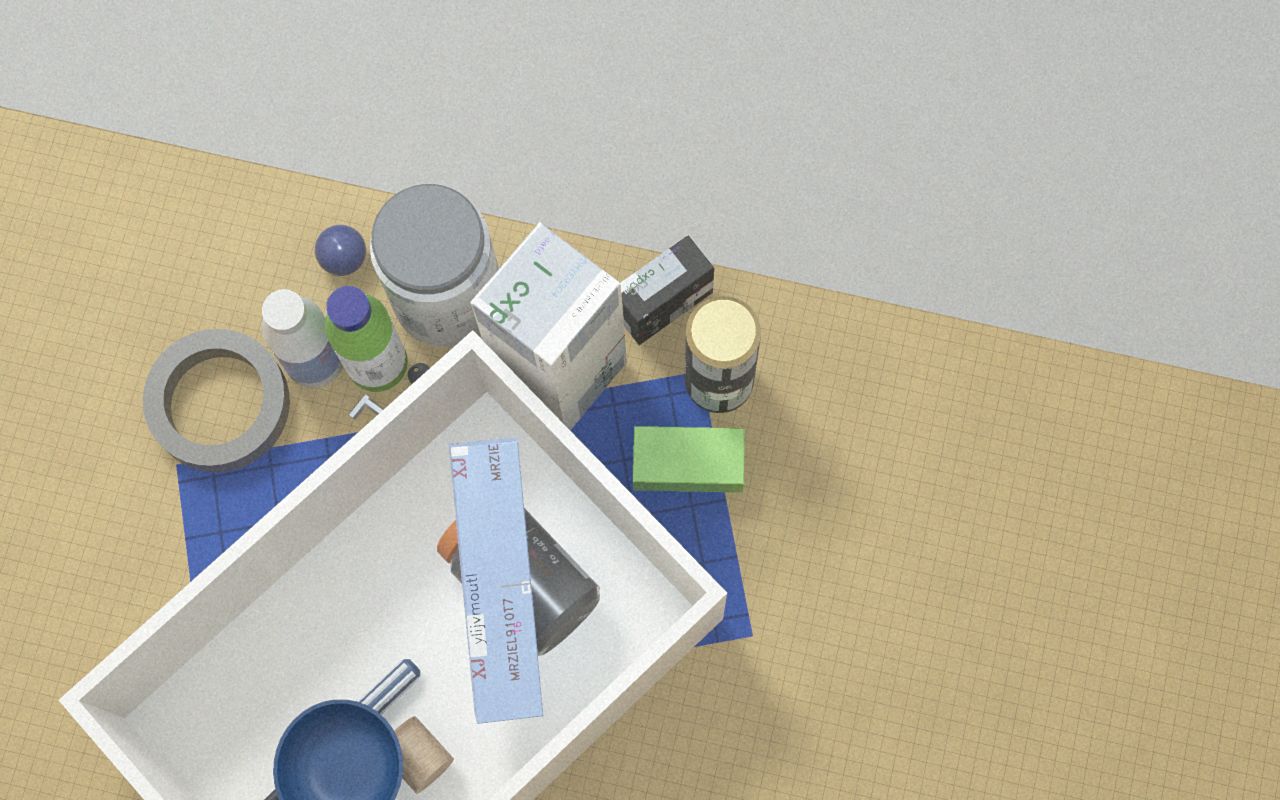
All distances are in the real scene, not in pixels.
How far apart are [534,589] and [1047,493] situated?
1.306ft

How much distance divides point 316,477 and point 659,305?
285 mm

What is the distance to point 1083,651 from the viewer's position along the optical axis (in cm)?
145.3

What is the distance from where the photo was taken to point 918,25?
8.230 feet

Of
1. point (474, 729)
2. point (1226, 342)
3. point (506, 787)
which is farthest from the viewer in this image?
point (1226, 342)

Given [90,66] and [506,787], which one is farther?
[90,66]

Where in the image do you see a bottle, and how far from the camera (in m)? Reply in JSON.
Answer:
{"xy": [299, 339], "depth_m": 1.416}

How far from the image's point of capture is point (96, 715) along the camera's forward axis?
135.1cm

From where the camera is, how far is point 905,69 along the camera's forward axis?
2493 mm

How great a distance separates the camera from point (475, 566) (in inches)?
53.36

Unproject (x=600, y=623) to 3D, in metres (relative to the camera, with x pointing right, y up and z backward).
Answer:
(-0.029, -0.166, -1.460)

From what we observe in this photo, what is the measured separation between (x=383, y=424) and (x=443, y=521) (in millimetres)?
129

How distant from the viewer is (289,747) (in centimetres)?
140.4

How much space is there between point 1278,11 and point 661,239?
2.768 ft

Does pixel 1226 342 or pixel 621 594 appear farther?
pixel 1226 342

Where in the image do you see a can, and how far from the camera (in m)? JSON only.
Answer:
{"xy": [721, 353], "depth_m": 1.376}

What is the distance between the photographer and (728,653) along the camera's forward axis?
4.781ft

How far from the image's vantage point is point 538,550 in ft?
4.62

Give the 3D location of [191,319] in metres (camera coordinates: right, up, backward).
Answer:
(-0.349, 0.063, -1.531)
